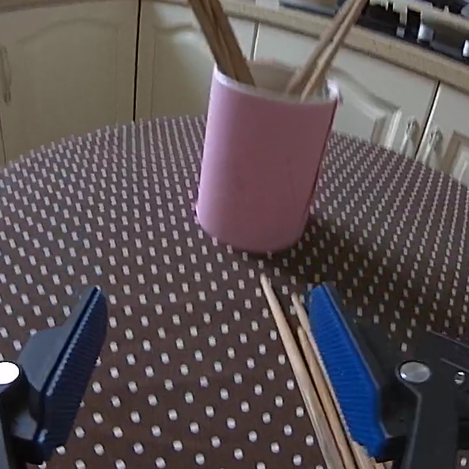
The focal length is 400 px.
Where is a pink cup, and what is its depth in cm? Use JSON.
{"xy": [267, 140], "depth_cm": 23.3}
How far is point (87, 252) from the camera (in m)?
0.256
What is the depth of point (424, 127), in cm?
67.4
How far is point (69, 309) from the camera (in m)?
0.215
